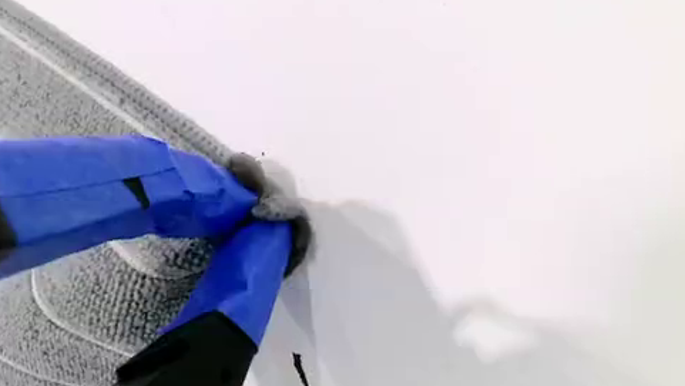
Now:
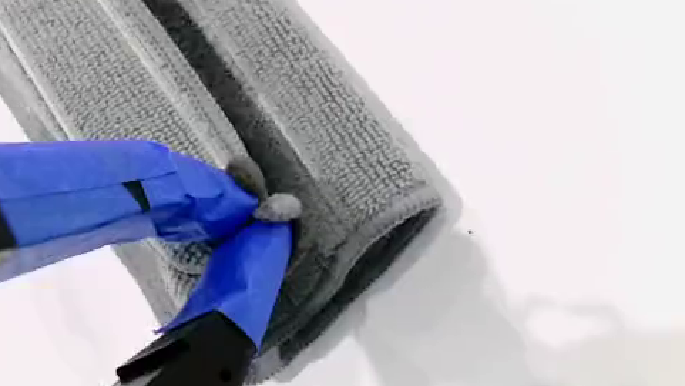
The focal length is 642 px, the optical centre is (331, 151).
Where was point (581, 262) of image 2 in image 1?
out of view
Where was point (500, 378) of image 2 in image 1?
out of view
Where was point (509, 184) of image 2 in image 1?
out of view
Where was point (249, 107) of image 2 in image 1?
out of view
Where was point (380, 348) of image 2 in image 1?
out of view
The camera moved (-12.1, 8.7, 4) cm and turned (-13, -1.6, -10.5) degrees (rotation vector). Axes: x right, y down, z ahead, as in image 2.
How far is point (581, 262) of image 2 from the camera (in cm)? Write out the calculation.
Match in image 1: out of view, so can't triangulate
Depth: about 15.2 cm
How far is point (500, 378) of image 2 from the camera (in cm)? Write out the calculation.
Match in image 1: out of view, so can't triangulate
Depth: about 16.7 cm
